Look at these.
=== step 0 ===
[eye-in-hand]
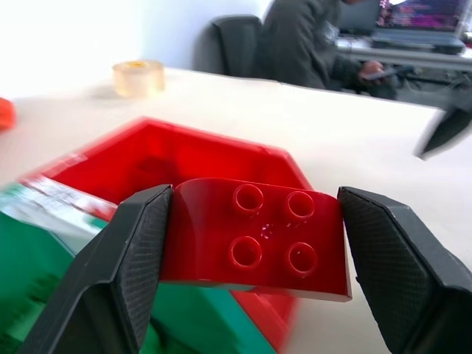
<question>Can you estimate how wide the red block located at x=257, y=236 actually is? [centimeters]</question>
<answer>3.1</answer>
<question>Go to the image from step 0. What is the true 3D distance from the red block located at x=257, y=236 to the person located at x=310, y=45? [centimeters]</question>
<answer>94.4</answer>
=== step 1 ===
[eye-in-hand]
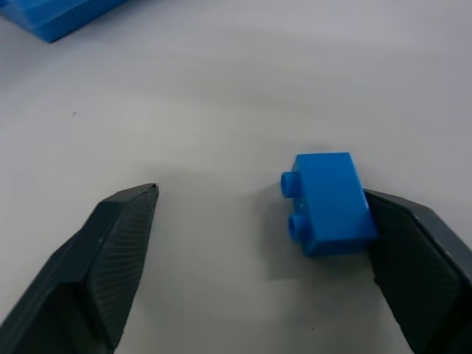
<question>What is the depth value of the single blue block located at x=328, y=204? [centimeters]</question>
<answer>8.8</answer>
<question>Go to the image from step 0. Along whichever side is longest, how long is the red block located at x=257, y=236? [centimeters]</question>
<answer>5.5</answer>
